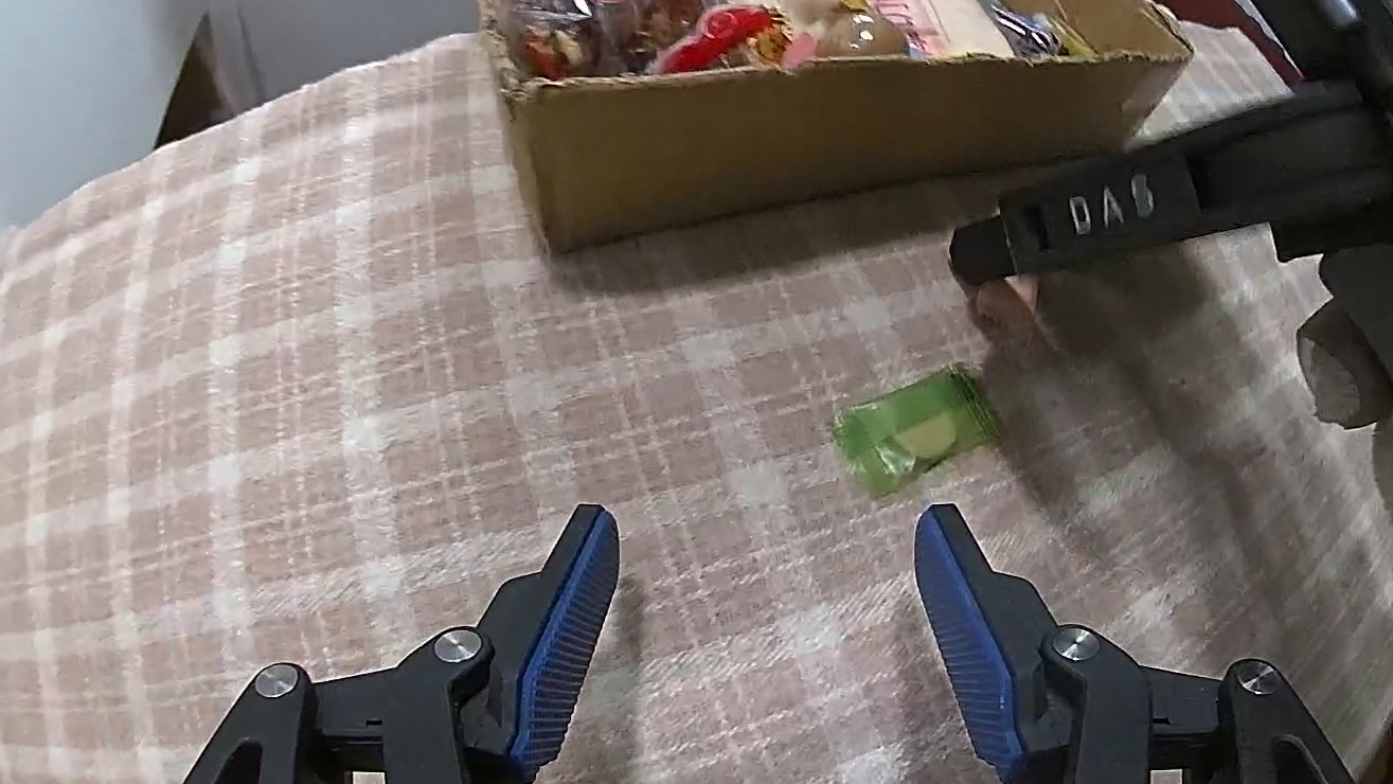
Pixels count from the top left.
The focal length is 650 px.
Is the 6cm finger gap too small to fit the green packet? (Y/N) N
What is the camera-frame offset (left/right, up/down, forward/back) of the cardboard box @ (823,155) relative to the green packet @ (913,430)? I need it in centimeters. left by 2.3, up by 7.8 and forward by 1.0
